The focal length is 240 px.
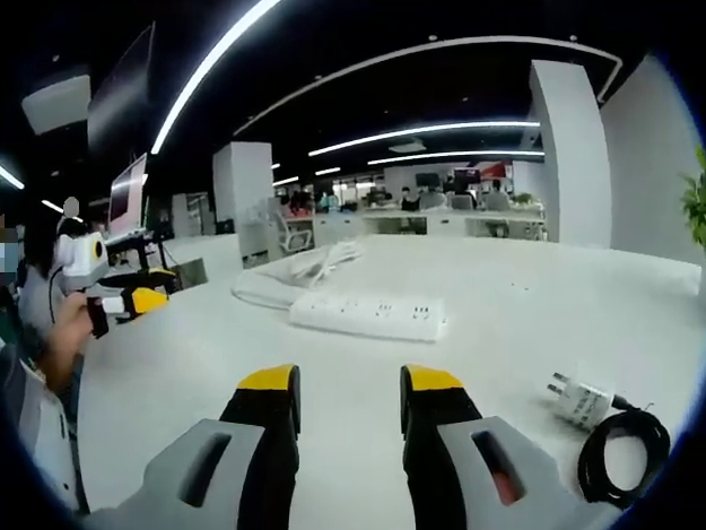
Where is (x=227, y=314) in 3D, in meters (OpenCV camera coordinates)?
(-0.216, 0.086, 0.367)

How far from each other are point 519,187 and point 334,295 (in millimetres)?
5379

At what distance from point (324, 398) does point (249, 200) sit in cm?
475.8

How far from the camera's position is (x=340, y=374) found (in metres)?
0.218

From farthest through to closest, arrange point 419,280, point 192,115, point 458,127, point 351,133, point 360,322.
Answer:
point 351,133 → point 458,127 → point 192,115 → point 419,280 → point 360,322

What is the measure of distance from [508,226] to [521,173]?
196.8 cm

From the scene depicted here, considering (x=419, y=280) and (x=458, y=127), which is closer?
(x=419, y=280)

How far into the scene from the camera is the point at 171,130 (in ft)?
9.233

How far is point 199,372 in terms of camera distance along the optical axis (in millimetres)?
216

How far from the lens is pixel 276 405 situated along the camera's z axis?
0.074m

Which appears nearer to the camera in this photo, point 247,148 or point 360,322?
point 360,322

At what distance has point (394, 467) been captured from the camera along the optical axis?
0.113 metres

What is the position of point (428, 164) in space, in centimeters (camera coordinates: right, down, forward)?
(172.7, -229.1, 492.7)

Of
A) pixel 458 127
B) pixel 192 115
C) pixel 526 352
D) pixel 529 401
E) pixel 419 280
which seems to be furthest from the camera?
pixel 458 127

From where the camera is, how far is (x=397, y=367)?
0.721 feet

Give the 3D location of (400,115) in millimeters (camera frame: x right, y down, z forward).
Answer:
(895, -2794, 3798)

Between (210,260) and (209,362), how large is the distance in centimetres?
190.3

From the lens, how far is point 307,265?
526 mm

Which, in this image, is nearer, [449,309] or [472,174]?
[449,309]

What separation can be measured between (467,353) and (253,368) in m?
0.231

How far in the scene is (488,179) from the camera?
172.27 inches

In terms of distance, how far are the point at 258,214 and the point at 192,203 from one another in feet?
5.783

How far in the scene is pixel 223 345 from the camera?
0.274 m
